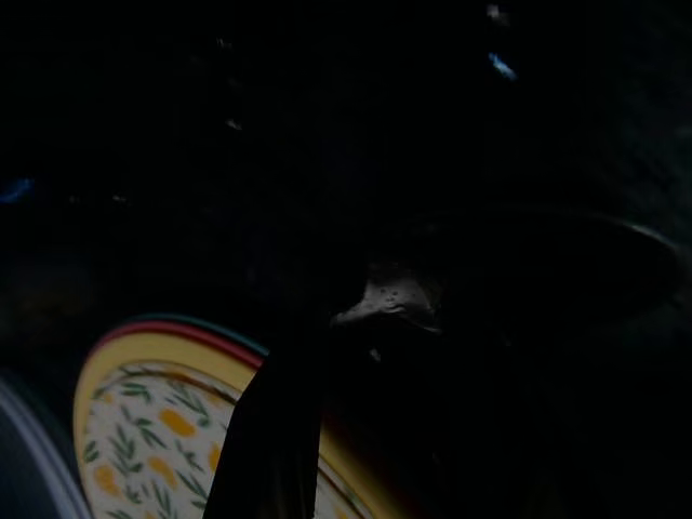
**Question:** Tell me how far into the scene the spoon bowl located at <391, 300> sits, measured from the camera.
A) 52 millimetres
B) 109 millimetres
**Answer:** B

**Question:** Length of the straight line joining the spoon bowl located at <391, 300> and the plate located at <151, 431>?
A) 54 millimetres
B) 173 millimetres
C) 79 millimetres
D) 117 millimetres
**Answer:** D

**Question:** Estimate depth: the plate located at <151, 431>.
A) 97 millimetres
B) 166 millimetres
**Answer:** B

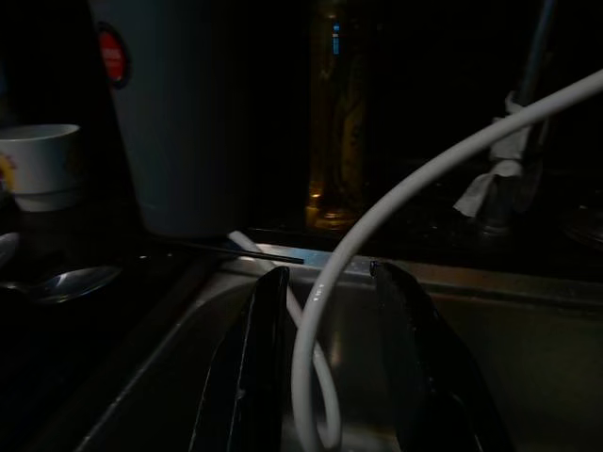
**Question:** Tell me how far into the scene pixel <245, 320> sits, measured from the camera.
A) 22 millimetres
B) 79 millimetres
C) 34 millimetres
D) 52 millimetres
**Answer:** B

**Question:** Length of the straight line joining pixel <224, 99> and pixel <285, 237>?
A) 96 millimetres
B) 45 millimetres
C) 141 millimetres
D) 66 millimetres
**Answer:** C

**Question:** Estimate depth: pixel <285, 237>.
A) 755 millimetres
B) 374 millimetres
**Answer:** B

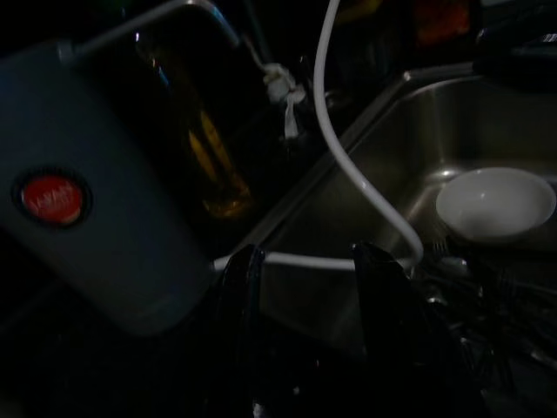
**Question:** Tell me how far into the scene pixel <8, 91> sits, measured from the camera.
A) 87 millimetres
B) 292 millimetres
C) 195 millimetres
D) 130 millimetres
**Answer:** C

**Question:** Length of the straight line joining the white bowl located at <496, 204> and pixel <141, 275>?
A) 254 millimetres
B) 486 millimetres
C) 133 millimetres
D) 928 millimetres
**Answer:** B

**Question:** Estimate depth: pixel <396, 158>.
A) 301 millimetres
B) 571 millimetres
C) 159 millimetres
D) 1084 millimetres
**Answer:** B

